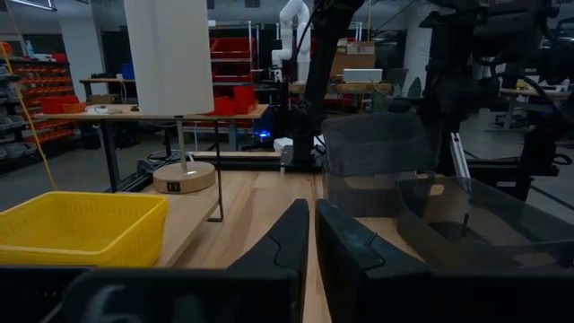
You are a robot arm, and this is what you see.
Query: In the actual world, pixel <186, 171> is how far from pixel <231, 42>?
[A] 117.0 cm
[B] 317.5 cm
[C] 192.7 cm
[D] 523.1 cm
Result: [B]
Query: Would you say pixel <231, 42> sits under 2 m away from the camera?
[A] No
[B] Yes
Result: [A]
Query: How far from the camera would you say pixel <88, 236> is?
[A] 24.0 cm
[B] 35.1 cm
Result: [B]
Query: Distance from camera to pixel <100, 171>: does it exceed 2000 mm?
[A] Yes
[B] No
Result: [A]
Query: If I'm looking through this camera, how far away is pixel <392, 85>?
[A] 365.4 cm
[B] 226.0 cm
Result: [B]
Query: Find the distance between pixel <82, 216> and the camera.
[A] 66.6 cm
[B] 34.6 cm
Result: [B]
